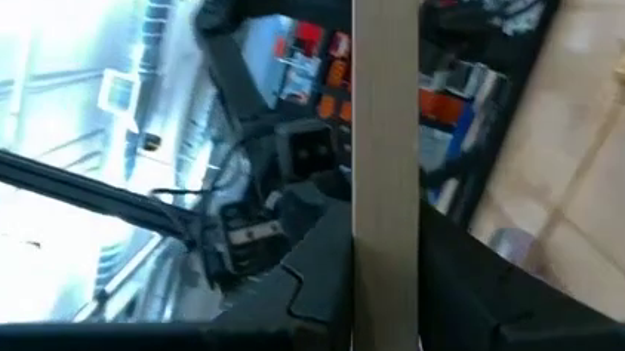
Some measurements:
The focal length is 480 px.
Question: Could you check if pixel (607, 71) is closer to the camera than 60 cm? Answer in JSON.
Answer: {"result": true}

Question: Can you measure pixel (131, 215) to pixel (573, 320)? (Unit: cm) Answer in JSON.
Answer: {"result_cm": 70.5}

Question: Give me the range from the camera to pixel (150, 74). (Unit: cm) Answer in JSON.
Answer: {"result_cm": 421.3}

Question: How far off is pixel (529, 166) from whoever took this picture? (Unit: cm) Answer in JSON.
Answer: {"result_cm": 52.0}

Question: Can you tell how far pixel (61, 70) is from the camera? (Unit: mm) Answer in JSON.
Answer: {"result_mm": 3436}

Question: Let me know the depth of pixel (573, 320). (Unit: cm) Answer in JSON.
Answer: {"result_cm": 5.8}

